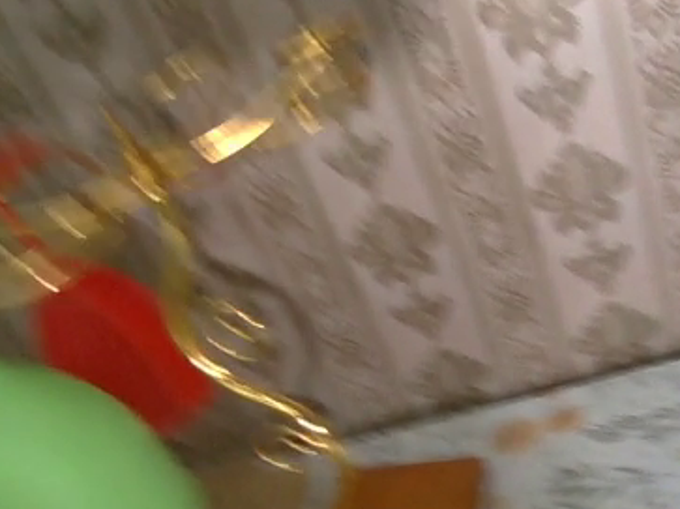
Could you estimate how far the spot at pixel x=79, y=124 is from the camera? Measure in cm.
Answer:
It's about 53.4 cm away.
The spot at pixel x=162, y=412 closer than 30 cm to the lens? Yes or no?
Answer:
no
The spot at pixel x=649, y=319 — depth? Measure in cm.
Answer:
Roughly 54.9 cm from the viewpoint.
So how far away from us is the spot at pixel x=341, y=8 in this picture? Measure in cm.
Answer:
I'd say 47.1 cm.
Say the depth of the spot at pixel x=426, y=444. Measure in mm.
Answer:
The camera is 583 mm from the spot at pixel x=426, y=444.
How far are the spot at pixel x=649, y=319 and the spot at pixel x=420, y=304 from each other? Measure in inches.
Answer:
roughly 7.1 in
